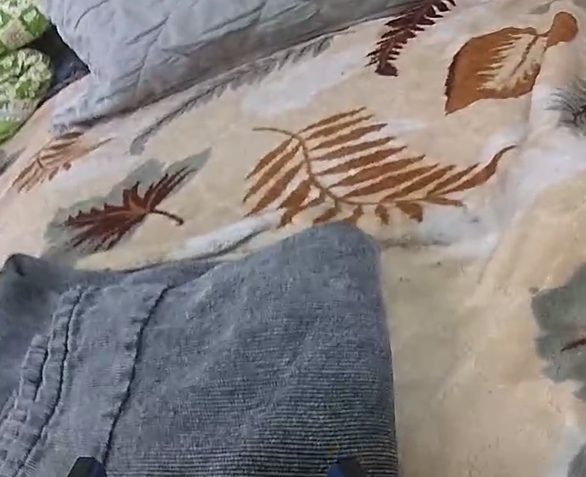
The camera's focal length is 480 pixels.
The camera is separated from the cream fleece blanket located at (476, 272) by 19.2 cm.
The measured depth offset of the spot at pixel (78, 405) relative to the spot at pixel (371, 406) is 4.4 cm.
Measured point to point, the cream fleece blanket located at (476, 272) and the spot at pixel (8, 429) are 23.1 cm apart.
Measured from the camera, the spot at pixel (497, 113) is 28.0 cm away.
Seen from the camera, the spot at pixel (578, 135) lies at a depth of 19.4 cm.
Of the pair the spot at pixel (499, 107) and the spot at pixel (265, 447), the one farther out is the spot at pixel (499, 107).
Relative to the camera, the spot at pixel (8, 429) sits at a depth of 19.0 cm.
